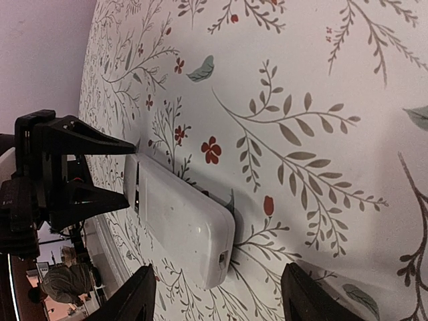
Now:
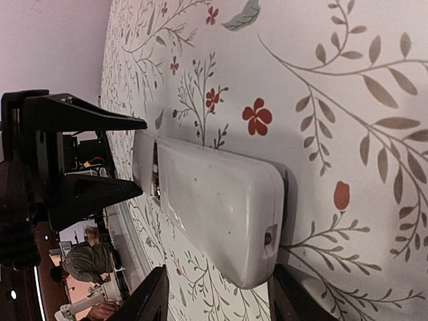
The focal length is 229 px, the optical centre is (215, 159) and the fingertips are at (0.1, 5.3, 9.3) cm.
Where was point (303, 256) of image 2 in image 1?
[248, 251]
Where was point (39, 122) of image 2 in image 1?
[45, 145]
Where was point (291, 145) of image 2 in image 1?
[234, 171]
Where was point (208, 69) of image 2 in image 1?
[176, 110]
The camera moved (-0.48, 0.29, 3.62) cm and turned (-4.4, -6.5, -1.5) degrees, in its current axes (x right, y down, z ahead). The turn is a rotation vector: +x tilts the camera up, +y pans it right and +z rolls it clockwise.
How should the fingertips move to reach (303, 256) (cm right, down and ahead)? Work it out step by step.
Match in image 1: (248, 251)
Lens distortion: too large to triangulate
Depth by eye ~ 8.1 cm
Right of the camera ~ 3.5 cm
Down from the camera ~ 3.9 cm
From the fingertips = (right, down, depth) - fingertips = (3.5, 3.9, 8.1) - (0.1, 5.3, 9.3) = (3.4, -1.4, -1.2) cm
Between the fingers? maybe
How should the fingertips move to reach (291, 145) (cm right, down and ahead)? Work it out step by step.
Match in image 1: (234, 171)
Lens distortion: small
Corrected for the turn = (234, 171) rotated by (4.4, 6.5, 1.5) degrees = (260, 154)
Parallax in x = 260 - 291 = -31 px
Pixels from centre = 260 - 215 = 45 px
Depth = (focal length * move right - pixels from centre * move ahead) / parallax = (229 * (-0.48) - 45 * 3.62) / (-31) = (-109.92 - 162.9) / (-31) = -272.82 / (-31) = 8.8 cm
Right of the camera ~ 3.1 cm
Down from the camera ~ -0.6 cm
From the fingertips = (right, down, depth) - fingertips = (3.1, -0.6, 8.8) - (0.1, 5.3, 9.3) = (3.0, -5.9, -0.5) cm
Between the fingers? no
